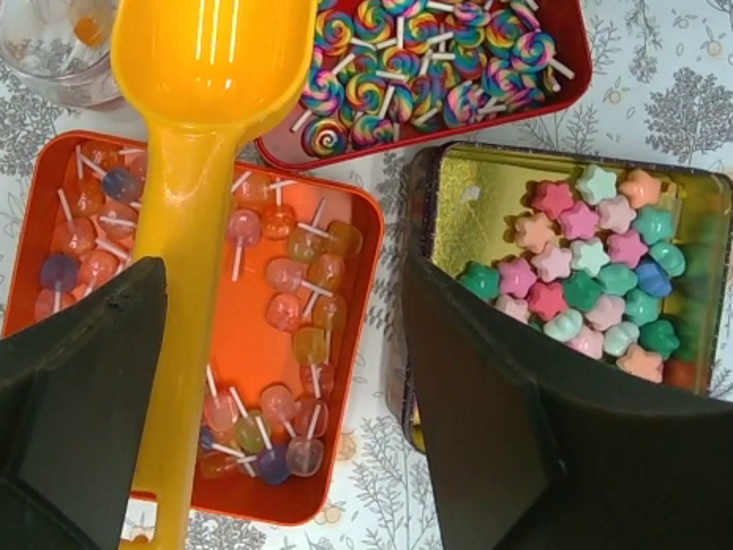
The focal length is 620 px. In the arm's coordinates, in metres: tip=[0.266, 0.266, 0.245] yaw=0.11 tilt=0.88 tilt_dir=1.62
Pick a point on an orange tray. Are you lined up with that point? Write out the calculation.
Orange tray: pixel (251, 354)
Spot straight below the gripper: (261, 225)
Gap right in the image ≈ -0.006 m
Gap up in the image ≈ -0.079 m
Image right, in the arm's axes = (cos(yaw), sin(yaw)) = (cos(0.11), sin(0.11)) = (0.994, 0.110)
Image up, in the arm's axes = (-sin(yaw), cos(yaw)) = (-0.110, 0.994)
Move = gap right × image right + gap up × image up = -0.006 × (0.994, 0.110) + (-0.079) × (-0.110, 0.994) = (0.003, -0.079) m
Goal = tip + move = (0.266, 0.266) + (0.003, -0.079) = (0.269, 0.187) m
Distance to move = √(0.003² + (-0.079)²) = 0.079 m
Lined up (within 0.02 m)? 0.079 ≥ 0.02, so no
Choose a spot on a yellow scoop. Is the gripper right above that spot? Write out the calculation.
Yellow scoop: pixel (214, 30)
Spot straight below the gripper: (261, 225)
Gap right in the image ≈ -0.019 m
Gap up in the image ≈ 0.072 m
Image right, in the arm's axes = (cos(yaw), sin(yaw)) = (cos(0.11), sin(0.11)) = (0.994, 0.110)
Image up, in the arm's axes = (-sin(yaw), cos(yaw)) = (-0.110, 0.994)
Move = gap right × image right + gap up × image up = -0.019 × (0.994, 0.110) + 0.072 × (-0.110, 0.994) = (-0.027, 0.069) m
Goal = tip + move = (0.266, 0.266) + (-0.027, 0.069) = (0.239, 0.335) m
Distance to move = √((-0.027)² + 0.069²) = 0.074 m
Lined up (within 0.02 m)? 0.074 ≥ 0.02, so no
